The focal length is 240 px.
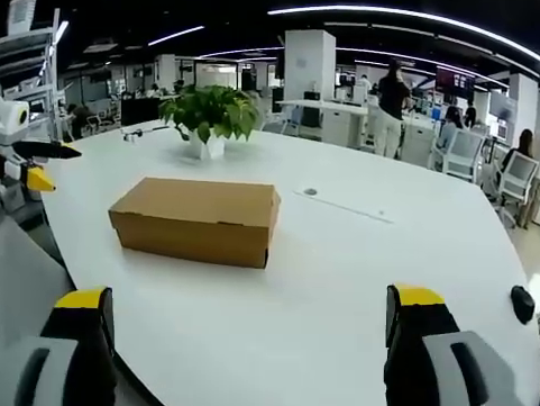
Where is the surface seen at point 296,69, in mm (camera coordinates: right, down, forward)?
(721, -3230, 5095)

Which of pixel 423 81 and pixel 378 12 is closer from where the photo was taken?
pixel 378 12

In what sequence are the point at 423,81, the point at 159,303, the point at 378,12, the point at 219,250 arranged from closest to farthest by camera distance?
the point at 159,303 < the point at 219,250 < the point at 378,12 < the point at 423,81

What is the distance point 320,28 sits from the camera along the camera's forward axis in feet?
14.595

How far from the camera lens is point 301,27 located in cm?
461.9

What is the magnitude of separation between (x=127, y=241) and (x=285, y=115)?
4.551m

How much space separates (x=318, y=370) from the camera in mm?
238

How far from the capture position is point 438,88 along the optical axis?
2185 mm

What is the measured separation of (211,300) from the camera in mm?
331

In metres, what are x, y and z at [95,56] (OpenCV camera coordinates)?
(-4.634, -3.903, 4.164)

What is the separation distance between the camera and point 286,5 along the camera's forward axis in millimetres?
3248

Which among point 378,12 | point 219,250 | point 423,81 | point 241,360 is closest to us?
point 241,360

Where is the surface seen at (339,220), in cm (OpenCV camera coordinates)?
(16.6, 4.4, 54.6)

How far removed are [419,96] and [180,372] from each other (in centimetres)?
653.2

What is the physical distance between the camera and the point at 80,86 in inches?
164.71

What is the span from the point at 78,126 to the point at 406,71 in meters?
8.218

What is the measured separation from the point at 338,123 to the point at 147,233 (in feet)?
10.322

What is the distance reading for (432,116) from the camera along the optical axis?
3.964 meters

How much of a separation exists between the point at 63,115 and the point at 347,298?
19.891 feet

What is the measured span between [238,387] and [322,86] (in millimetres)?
5780

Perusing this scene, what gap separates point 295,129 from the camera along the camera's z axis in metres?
4.489

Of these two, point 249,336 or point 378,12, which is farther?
point 378,12

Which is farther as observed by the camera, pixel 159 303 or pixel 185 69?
pixel 185 69
